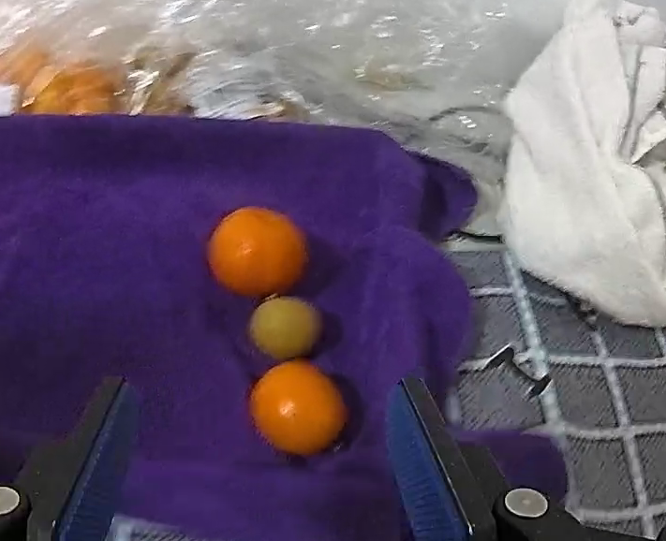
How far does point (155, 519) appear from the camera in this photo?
188mm

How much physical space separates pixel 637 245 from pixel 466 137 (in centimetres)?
16.2

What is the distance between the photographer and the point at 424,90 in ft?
1.241

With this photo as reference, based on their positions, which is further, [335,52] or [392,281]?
[335,52]

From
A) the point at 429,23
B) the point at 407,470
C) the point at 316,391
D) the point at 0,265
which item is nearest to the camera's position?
the point at 407,470

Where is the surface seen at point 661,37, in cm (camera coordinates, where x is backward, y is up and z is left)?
(-33.0, 15.5, -23.3)

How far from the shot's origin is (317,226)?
304mm

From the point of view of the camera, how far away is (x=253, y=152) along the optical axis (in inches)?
12.33

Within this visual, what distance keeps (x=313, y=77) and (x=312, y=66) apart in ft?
0.033

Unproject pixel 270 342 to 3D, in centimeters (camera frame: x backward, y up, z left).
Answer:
(-23.3, -2.9, 2.5)

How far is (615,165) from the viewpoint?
0.249 meters

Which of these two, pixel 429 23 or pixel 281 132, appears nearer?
pixel 281 132

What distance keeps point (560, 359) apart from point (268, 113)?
213 millimetres

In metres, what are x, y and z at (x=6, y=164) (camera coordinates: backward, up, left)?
(-0.309, 0.064, 0.199)

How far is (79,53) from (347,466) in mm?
339

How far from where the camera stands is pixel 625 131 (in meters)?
0.258

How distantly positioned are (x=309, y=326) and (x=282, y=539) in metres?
0.087

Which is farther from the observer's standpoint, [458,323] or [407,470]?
[458,323]

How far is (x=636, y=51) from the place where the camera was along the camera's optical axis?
0.278 m

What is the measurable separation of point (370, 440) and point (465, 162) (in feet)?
0.687

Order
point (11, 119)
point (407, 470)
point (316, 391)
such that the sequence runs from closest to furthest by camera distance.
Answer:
point (407, 470), point (316, 391), point (11, 119)

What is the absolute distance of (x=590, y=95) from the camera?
27.1cm

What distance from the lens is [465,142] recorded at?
1.207 feet
